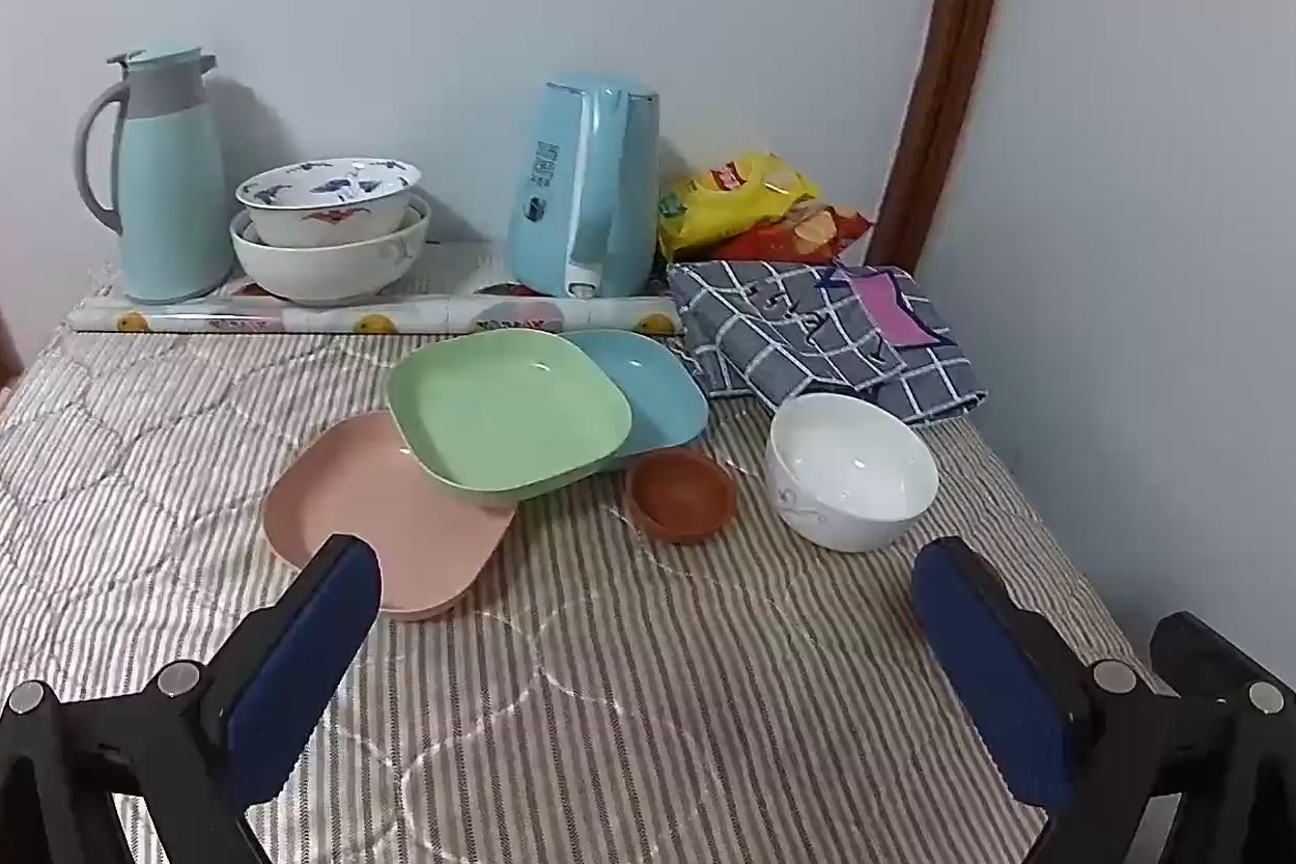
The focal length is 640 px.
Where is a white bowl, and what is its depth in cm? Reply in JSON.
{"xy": [851, 478], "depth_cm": 43.9}
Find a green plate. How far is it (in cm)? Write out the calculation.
Location: (505, 417)
Edge pixels: (408, 444), (609, 377)
Span in pixels = √((609 − 408)² + (444 − 377)²) = 212 px
Physical span ≈ 13.7 cm
Depth = focal length × physical span ÷ span in pixels = 640 × 13.7 ÷ 212 = 41.4 cm
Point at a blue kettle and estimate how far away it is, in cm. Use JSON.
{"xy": [586, 206], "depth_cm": 49.1}
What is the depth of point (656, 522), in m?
0.399
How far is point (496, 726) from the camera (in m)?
0.272
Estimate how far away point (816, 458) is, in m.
0.442
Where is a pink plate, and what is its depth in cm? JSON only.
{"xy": [361, 482], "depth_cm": 37.5}
